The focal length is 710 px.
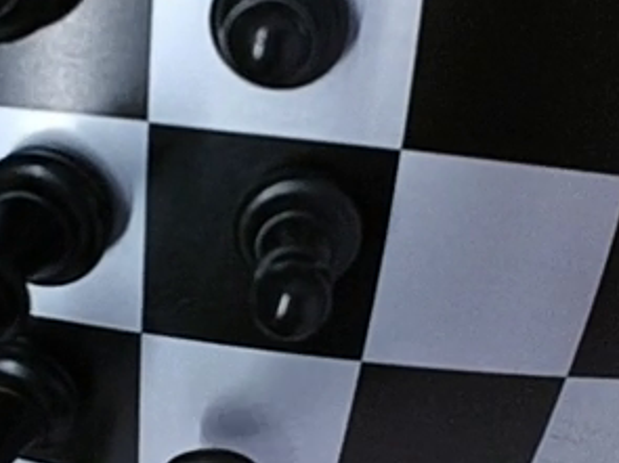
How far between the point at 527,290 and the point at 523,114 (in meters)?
0.025

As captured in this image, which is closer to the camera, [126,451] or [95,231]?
[95,231]

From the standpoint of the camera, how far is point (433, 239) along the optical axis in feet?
0.303

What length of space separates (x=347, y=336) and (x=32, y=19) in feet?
0.192

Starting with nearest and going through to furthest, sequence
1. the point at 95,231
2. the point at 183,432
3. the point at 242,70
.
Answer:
1. the point at 242,70
2. the point at 95,231
3. the point at 183,432

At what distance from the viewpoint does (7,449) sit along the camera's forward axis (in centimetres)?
8.8

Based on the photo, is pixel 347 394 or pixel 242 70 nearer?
pixel 242 70

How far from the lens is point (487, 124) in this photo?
86 mm

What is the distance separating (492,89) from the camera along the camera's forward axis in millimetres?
84

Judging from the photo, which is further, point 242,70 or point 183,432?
point 183,432

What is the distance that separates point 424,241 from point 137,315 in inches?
1.61

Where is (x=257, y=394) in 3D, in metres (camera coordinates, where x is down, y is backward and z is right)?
(0.024, -0.103, -0.007)

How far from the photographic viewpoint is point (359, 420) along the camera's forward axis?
0.345 ft

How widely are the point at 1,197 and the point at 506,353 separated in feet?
0.235

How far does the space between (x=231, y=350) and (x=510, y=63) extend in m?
0.054

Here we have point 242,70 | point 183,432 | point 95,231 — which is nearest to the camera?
point 242,70

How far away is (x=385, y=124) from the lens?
3.38 inches

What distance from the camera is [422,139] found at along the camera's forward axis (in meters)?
0.087

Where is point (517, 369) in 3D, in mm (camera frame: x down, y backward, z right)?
(20, -101, 31)

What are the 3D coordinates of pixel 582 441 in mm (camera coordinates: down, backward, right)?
(34, -107, 45)

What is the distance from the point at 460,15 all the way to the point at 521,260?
3.4cm

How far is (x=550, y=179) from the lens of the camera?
0.089 metres

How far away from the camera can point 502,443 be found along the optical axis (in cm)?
10.7
